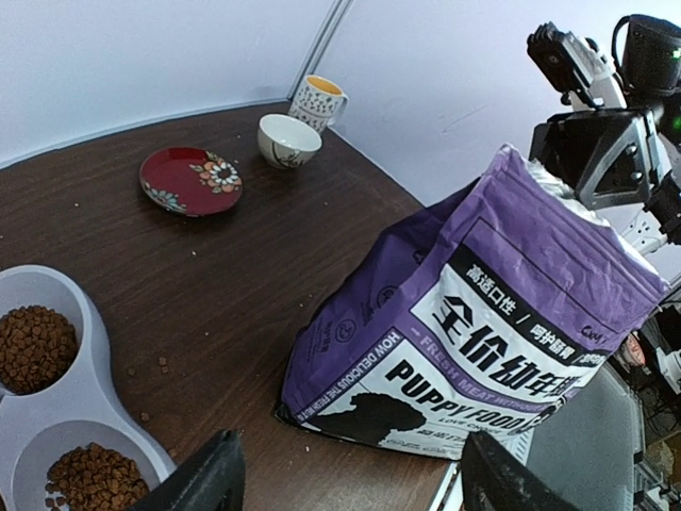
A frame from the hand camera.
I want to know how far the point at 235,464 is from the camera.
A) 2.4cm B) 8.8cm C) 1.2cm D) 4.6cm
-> B
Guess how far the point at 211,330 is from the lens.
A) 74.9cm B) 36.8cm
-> B
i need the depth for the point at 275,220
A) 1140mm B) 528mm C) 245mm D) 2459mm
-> B
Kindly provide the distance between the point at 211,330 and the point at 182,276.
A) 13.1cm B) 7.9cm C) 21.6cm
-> B
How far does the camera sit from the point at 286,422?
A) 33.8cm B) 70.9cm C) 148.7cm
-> A
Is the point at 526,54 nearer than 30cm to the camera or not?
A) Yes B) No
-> B
